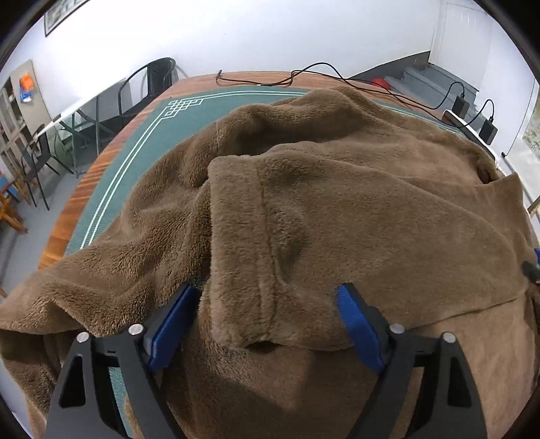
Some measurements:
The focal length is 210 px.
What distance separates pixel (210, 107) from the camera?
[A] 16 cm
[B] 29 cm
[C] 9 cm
[B]
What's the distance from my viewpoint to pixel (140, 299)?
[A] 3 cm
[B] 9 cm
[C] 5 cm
[B]
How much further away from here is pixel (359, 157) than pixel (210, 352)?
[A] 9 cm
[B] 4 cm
[A]
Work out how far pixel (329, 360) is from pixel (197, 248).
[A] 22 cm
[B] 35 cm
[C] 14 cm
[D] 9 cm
[D]
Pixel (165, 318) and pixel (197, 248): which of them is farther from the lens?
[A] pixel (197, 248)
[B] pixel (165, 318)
[A]
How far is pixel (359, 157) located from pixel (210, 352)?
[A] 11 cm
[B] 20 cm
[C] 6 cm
[B]
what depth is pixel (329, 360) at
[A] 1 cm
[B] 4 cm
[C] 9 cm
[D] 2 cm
[C]
